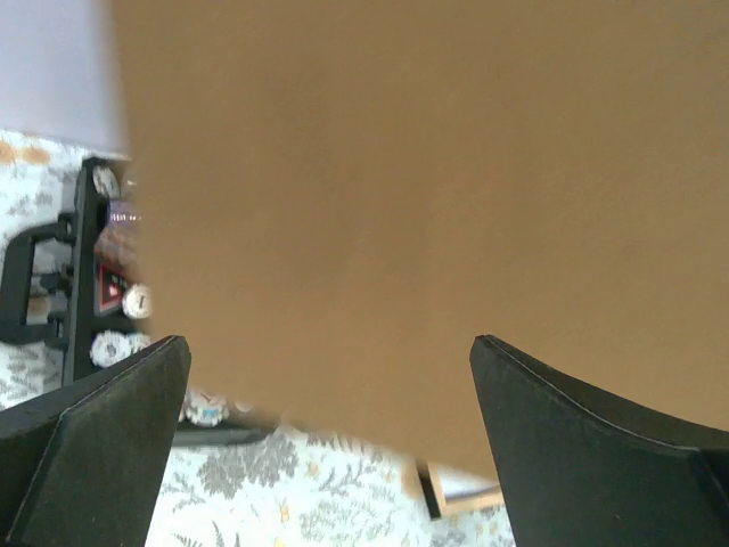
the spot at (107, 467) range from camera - 9 cm
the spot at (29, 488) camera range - 7 cm
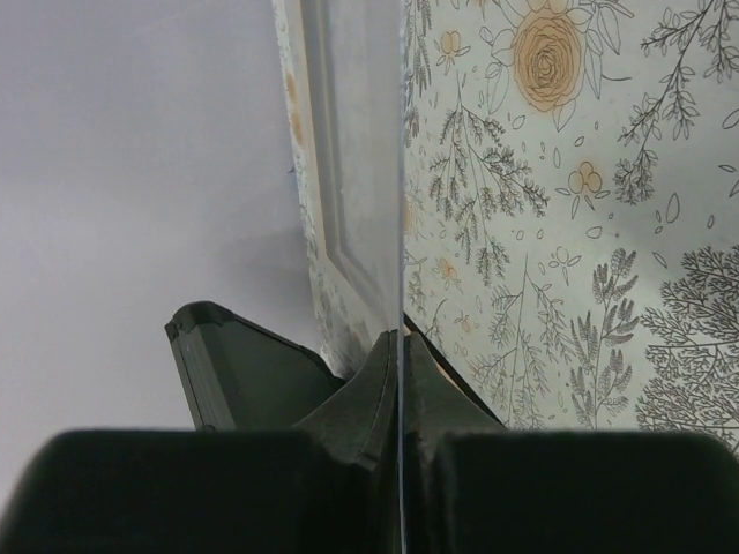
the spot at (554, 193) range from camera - 22 cm
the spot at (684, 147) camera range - 16 cm
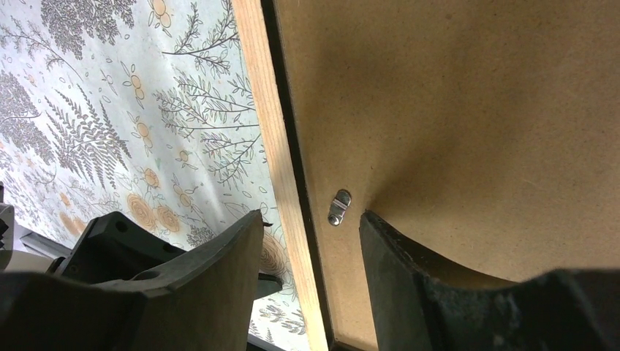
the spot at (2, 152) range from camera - 44 cm
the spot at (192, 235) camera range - 26 cm
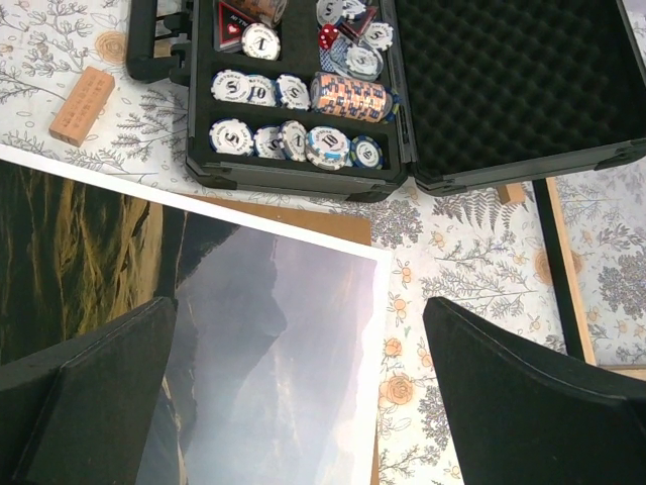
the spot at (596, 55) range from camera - 41 cm
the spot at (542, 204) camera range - 54 cm
